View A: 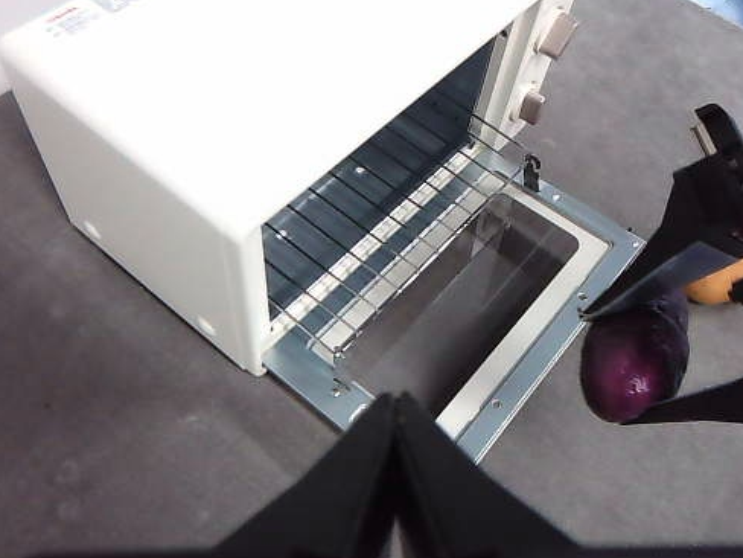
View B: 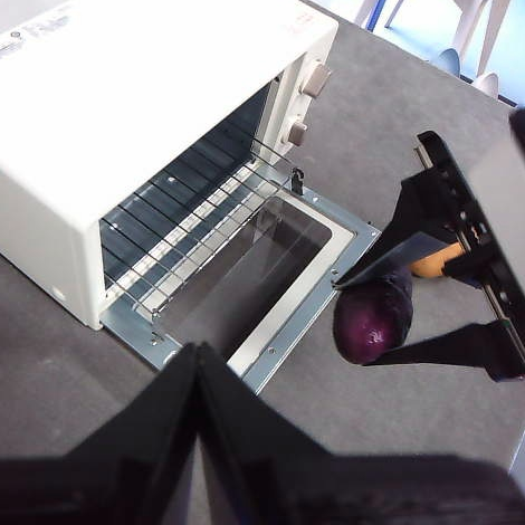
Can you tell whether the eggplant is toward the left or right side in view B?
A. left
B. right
B
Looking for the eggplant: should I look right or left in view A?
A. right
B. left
A
